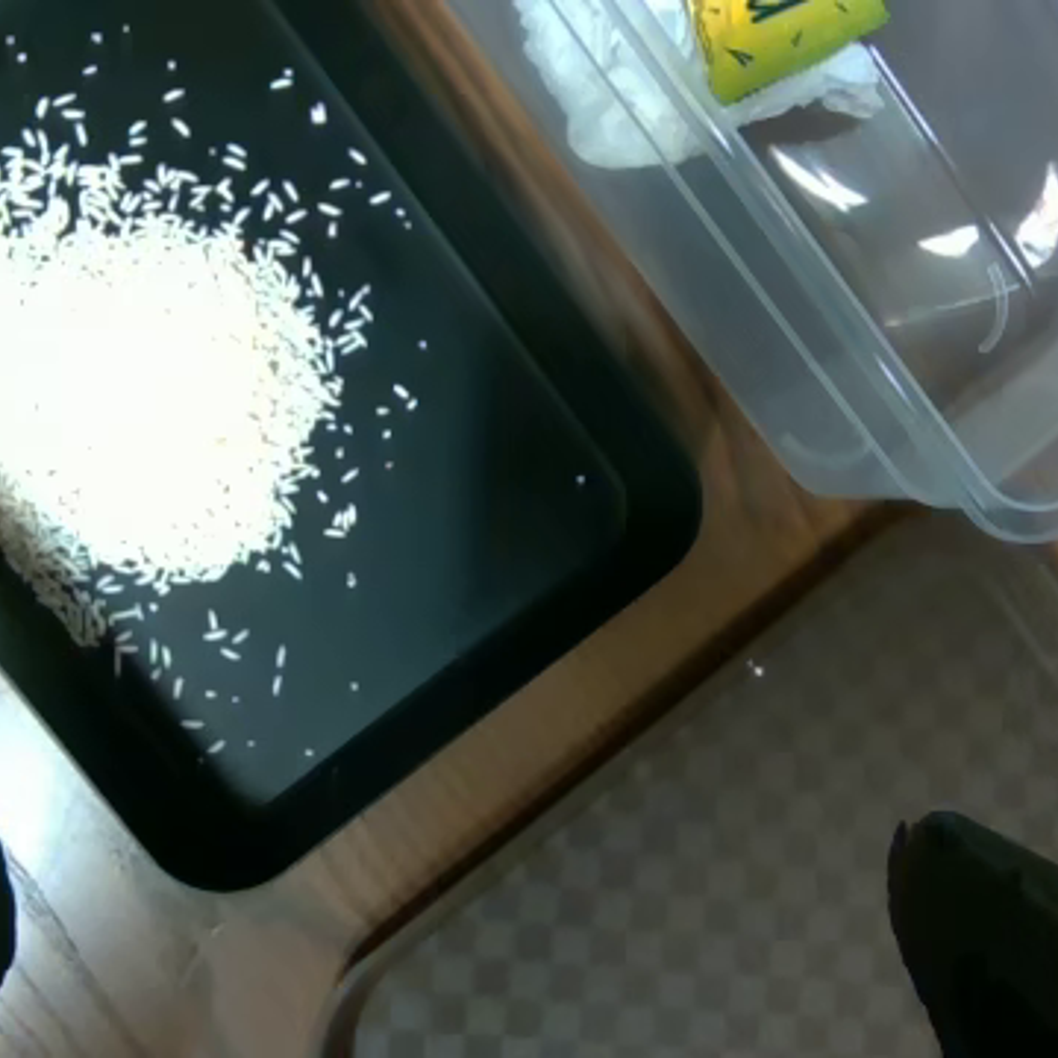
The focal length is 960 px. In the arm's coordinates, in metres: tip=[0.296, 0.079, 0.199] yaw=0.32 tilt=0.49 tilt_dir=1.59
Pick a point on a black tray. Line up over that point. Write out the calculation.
Black tray: pixel (533, 504)
Spot straight below the gripper: (343, 645)
Offset right in the image ≈ 0.060 m
Offset up in the image ≈ 0.044 m
Image right, in the arm's axes = (cos(yaw), sin(yaw)) = (cos(0.32), sin(0.32)) = (0.949, 0.315)
Image up, in the arm's axes = (-sin(yaw), cos(yaw)) = (-0.315, 0.949)
Move = offset right · image right + offset up · image up = 0.060 · (0.949, 0.315) + 0.044 · (-0.315, 0.949) = (0.043, 0.061) m
Goal = tip + move = (0.296, 0.079) + (0.043, 0.061) = (0.339, 0.140) m
Distance to move = √(0.043² + 0.061²) = 0.075 m
Already lined up (within 0.02 m)? 0.075 ≥ 0.02, so no
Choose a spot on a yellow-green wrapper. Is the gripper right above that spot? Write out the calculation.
Yellow-green wrapper: pixel (753, 63)
Spot straight below the gripper: (343, 645)
Offset right in the image ≈ 0.114 m
Offset up in the image ≈ 0.172 m
Image right, in the arm's axes = (cos(yaw), sin(yaw)) = (cos(0.32), sin(0.32)) = (0.949, 0.315)
Image up, in the arm's axes = (-sin(yaw), cos(yaw)) = (-0.315, 0.949)
Move = offset right · image right + offset up · image up = 0.114 · (0.949, 0.315) + 0.172 · (-0.315, 0.949) = (0.054, 0.199) m
Goal = tip + move = (0.296, 0.079) + (0.054, 0.199) = (0.350, 0.278) m
Distance to move = √(0.054² + 0.199²) = 0.206 m
Lined up (within 0.02 m)? 0.206 ≥ 0.02, so no
